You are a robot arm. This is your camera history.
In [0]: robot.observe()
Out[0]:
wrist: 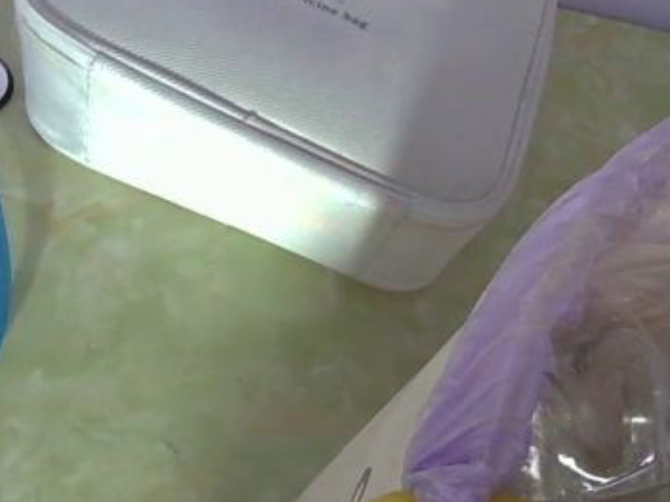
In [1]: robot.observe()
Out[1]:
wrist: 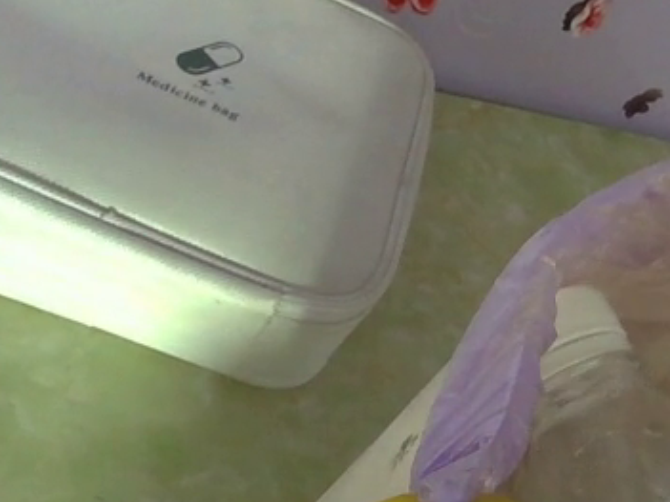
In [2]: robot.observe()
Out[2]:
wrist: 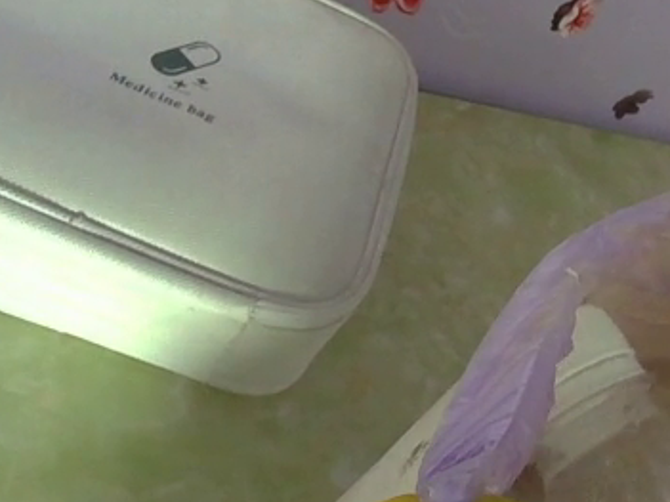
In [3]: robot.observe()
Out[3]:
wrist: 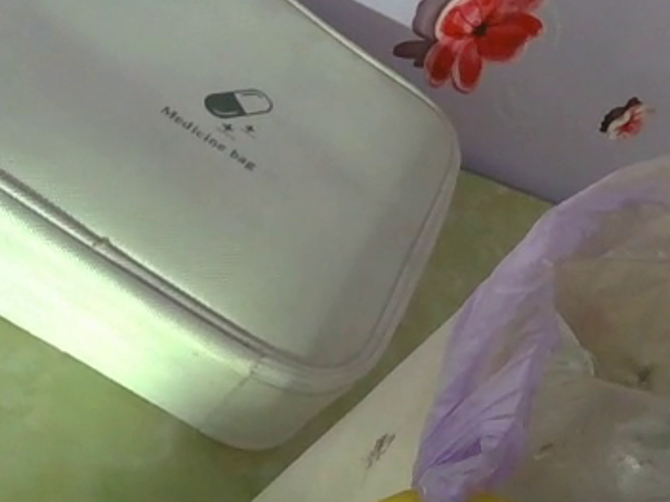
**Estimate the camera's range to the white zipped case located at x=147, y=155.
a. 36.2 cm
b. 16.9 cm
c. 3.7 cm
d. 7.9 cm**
a.

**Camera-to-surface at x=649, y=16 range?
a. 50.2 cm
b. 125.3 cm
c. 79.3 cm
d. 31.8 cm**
a.

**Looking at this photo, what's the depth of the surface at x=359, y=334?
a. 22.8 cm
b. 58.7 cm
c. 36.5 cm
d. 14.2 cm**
c.

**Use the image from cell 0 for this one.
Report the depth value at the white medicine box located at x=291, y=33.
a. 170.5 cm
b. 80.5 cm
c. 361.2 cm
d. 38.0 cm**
d.

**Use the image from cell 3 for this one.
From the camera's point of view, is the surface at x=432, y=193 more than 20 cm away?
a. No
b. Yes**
b.

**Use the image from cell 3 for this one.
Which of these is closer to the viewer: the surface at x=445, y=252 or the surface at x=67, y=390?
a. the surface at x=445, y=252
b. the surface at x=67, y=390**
b.

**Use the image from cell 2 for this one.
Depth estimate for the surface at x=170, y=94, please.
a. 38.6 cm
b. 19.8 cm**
a.

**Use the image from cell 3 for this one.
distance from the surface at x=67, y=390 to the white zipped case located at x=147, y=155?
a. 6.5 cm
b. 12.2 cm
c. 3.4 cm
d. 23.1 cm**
b.

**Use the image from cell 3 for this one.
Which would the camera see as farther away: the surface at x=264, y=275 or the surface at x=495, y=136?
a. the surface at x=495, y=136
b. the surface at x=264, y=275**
a.

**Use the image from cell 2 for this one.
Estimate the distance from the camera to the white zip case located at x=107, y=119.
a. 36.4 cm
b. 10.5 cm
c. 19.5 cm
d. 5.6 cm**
a.

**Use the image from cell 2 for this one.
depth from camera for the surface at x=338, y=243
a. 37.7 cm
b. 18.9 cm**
a.

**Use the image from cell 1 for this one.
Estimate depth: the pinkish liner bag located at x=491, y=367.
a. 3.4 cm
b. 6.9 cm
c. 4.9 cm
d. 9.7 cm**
d.

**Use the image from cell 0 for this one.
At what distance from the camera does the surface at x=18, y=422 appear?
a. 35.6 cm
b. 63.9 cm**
a.

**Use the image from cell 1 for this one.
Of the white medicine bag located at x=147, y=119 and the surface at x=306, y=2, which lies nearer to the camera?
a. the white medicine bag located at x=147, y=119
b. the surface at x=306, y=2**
a.

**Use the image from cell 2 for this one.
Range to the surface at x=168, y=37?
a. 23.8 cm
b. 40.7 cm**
b.

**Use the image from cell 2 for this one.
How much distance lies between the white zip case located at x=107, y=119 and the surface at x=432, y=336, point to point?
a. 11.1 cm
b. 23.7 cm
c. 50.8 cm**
b.

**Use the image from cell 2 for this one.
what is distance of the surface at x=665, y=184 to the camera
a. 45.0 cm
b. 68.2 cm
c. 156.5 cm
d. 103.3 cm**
b.

